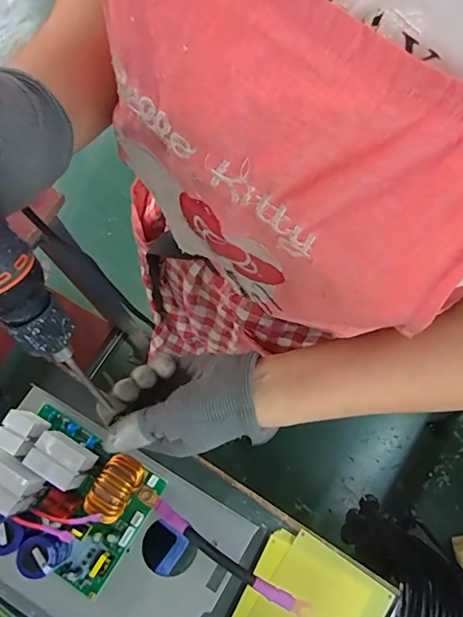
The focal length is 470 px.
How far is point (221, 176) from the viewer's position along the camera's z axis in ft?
0.74

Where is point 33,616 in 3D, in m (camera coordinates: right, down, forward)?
(-0.179, 0.280, 0.425)

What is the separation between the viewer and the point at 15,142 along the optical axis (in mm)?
231

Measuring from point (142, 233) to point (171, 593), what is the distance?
1.134 feet

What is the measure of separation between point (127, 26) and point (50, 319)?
15.0cm

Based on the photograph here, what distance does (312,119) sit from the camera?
18.1 cm

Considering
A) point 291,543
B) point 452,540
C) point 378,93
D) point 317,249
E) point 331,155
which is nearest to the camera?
point 378,93

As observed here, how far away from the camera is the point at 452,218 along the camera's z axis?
0.572 ft

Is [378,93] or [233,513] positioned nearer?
[378,93]

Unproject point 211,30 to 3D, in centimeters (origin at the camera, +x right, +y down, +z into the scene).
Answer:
(-0.7, -10.8, 18.7)

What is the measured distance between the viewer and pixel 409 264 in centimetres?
19.6

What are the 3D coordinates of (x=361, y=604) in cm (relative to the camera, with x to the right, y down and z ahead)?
(14.5, 32.9, 49.8)

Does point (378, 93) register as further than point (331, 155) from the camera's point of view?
No

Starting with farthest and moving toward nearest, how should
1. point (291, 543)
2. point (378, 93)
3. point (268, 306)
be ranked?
point (291, 543)
point (268, 306)
point (378, 93)

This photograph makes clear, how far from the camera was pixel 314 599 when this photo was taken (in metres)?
0.51

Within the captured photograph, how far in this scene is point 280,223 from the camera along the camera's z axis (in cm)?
22.5

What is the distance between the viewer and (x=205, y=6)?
185mm

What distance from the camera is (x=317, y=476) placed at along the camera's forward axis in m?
1.27

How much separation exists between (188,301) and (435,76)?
0.31 metres

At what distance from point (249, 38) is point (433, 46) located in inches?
2.63

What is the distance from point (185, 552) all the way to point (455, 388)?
30.9 cm

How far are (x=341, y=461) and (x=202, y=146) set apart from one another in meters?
1.20

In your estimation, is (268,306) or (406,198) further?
(268,306)
